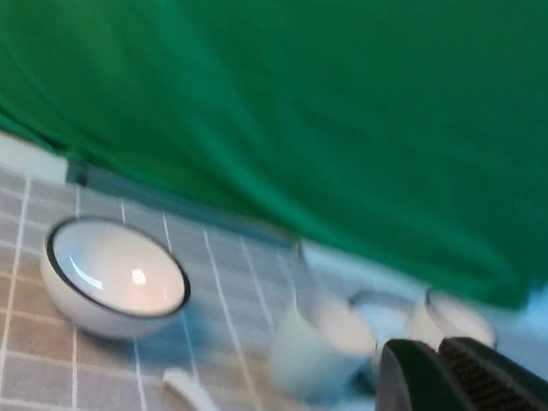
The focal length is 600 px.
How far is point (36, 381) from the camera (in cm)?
38.6
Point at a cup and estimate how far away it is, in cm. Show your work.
Position in the image: (324, 342)
Edge pixels: (290, 395), (348, 302)
Size in the image = √((348 − 290)² + (395 − 302)²) = 110 px
Physical size ≈ 8.7 cm
Depth = focal length × physical size / size in the image = 600 × 8.7 / 110 = 47.5 cm
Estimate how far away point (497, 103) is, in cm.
69.2
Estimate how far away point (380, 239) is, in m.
0.78
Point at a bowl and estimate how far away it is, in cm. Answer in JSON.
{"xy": [114, 278], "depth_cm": 47.4}
